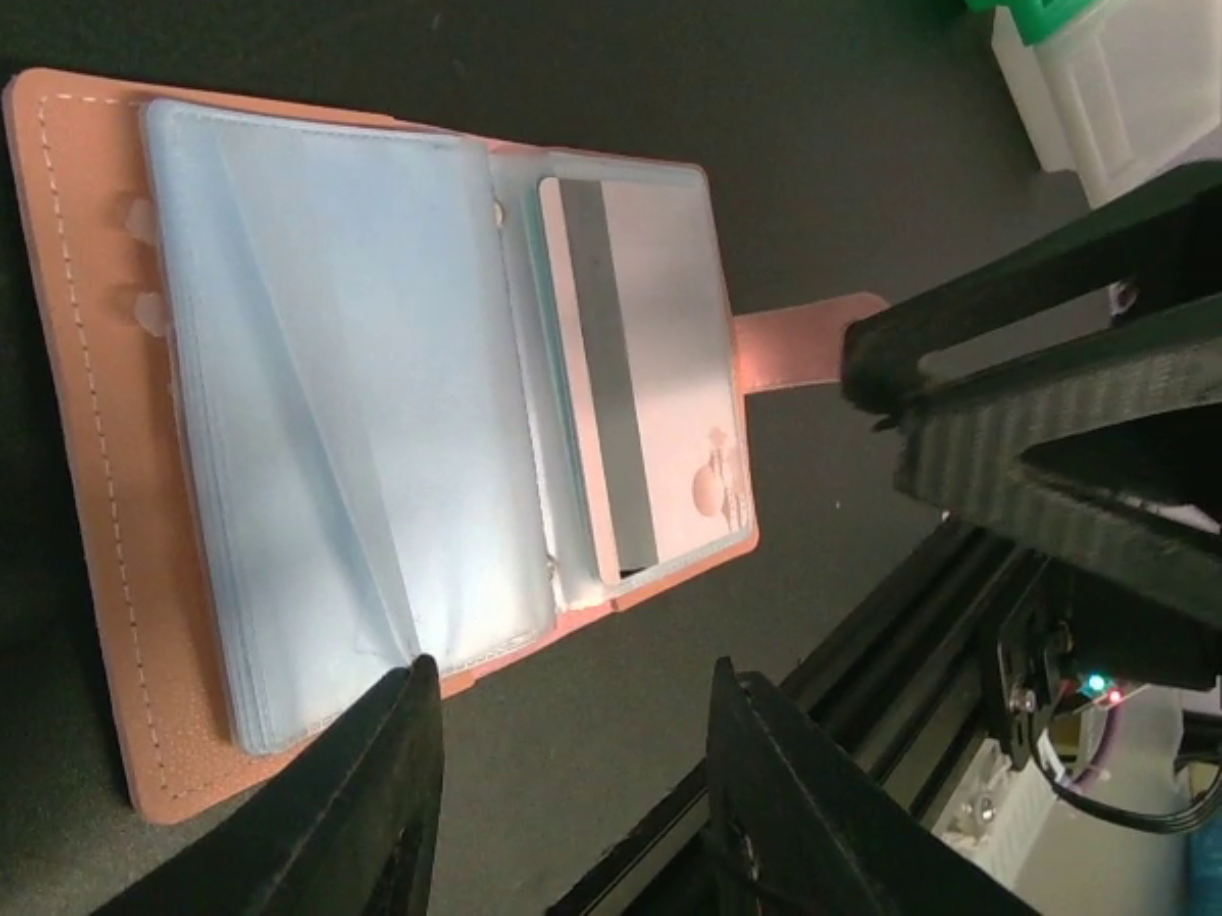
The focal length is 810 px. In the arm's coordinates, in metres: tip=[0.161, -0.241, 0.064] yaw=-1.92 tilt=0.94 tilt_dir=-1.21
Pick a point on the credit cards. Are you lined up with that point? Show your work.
Credit cards: at (641, 366)
Where the gripper would land if it went straight down: (357, 659)
Error right in the picture ~ 0.067 m
Error up in the picture ~ 0.058 m
Picture right, in the arm's axes = (cos(yaw), sin(yaw)) = (cos(-1.92), sin(-1.92)) = (-0.342, -0.940)
Picture up, in the arm's axes = (-sin(yaw), cos(yaw)) = (0.940, -0.342)
Move = error right * picture right + error up * picture up = 0.067 * (-0.342, -0.940) + 0.058 * (0.940, -0.342) = (0.032, -0.083) m
Target = tip + move = (0.161, -0.241) + (0.032, -0.083) = (0.193, -0.324) m
Distance to move = sqrt(0.032**2 + (-0.083)**2) = 0.089 m
Lined up (within 0.02 m)? 0.089 >= 0.02, so no
